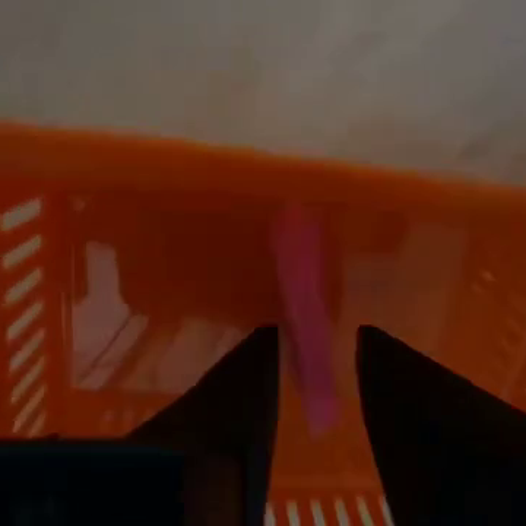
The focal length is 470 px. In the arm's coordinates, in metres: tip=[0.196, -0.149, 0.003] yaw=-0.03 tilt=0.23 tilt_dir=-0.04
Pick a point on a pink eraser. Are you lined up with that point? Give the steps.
Pink eraser: at (301, 316)
Where the gripper would land: (309, 325)
Gap right in the picture ≈ -0.001 m
Gap up in the picture ≈ 0.002 m
Picture right, in the arm's axes = (cos(yaw), sin(yaw)) = (cos(-0.03), sin(-0.03)) = (1.000, -0.030)
Picture up, in the arm's axes = (-sin(yaw), cos(yaw)) = (0.030, 1.000)
Move = gap right × picture right + gap up × picture up = -0.001 × (1.000, -0.030) + 0.002 × (0.030, 1.000) = (-0.001, 0.002) m
New position = tip + move = (0.196, -0.149) + (-0.001, 0.002) = (0.195, -0.147) m
Distance to move = √((-0.001)² + 0.002²) = 0.002 m
Lined up (within 0.02 m)? 0.002 < 0.02, so yes
